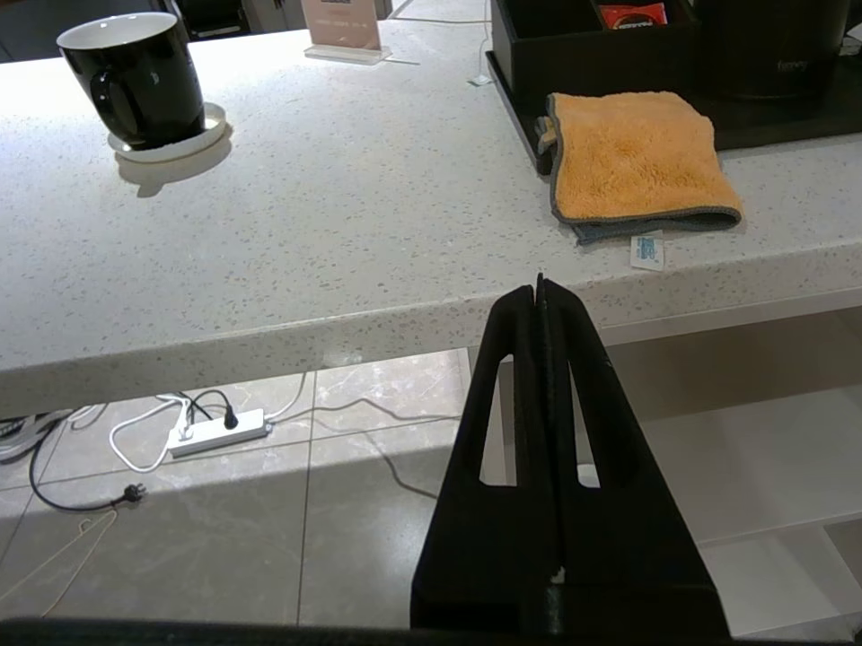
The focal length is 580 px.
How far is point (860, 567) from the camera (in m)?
0.886
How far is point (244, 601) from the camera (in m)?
1.066
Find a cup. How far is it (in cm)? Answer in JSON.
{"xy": [142, 82], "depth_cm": 44.6}
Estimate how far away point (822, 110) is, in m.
0.474
